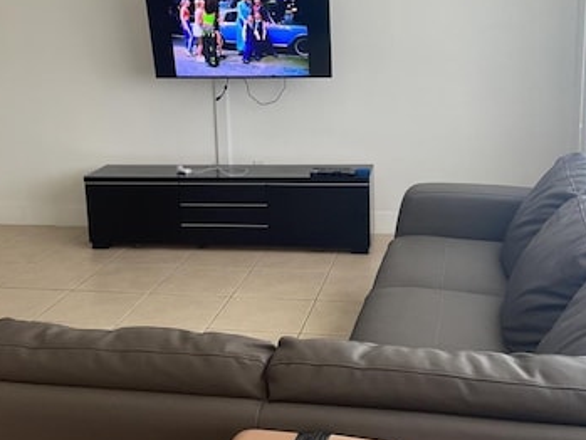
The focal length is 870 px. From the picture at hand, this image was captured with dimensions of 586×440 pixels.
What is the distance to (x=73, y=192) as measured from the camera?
605 cm

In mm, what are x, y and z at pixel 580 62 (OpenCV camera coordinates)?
(1673, -917, 5115)

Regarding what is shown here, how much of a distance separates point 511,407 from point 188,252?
4.09 metres

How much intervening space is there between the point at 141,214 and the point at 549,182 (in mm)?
2840

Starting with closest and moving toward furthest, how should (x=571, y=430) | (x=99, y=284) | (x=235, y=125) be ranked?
(x=571, y=430) → (x=99, y=284) → (x=235, y=125)

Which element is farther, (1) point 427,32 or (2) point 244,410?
(1) point 427,32

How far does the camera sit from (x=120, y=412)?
1554 millimetres

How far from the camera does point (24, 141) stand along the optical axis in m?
6.03

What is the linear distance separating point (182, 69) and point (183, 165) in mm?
677

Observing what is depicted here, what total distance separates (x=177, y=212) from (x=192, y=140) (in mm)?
606

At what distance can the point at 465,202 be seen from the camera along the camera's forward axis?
391 cm

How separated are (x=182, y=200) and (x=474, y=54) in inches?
78.9

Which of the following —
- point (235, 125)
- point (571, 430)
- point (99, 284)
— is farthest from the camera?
point (235, 125)

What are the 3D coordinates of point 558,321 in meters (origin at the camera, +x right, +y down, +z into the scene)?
(0.68, 0.26, 2.28)

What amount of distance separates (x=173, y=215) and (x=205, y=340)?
384cm

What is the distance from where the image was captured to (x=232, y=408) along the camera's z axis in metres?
1.54

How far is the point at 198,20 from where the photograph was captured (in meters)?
5.31

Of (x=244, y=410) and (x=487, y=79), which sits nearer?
(x=244, y=410)

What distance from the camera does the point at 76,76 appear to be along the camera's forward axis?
5.82 meters

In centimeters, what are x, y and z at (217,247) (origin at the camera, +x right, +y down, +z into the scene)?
(-48, 18, 551)

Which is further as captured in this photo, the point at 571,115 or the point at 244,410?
the point at 571,115

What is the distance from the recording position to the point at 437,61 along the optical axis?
5354mm

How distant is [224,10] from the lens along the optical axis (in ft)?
17.2
